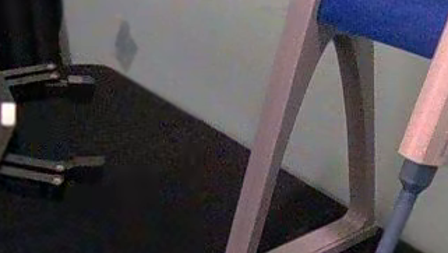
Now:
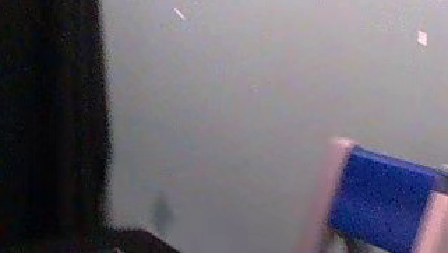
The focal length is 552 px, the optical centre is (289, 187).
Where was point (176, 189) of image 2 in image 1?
[138, 13]
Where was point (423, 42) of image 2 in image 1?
out of view
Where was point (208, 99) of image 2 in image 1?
out of view
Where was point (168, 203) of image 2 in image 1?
[129, 32]
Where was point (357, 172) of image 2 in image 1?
out of view
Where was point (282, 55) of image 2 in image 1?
out of view
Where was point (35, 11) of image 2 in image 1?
out of view
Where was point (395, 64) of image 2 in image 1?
out of view
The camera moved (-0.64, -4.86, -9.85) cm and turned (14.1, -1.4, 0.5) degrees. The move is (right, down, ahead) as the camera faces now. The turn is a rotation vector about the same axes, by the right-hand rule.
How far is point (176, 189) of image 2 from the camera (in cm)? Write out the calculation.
In image 1: (138, 13)
Lens distortion: small
Corrected for the turn = (138, 13) rotated by (-14.1, 1.4, -0.5) degrees = (158, 156)
Parallax in y = 156 - 189 = -33 px
Pixels from centre = 156 - 187 = -31 px
Depth = (focal length * move down - pixels from centre * move ahead) / parallax = (552 * (-4.86) - (-31) * (-9.85)) / (-33) = (-2682.72 - 305.35) / (-33) = -2988.07 / (-33) = 90.5 cm
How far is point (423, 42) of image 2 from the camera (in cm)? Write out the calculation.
In image 1: out of view, so can't triangulate
Estimated depth: about 50.8 cm
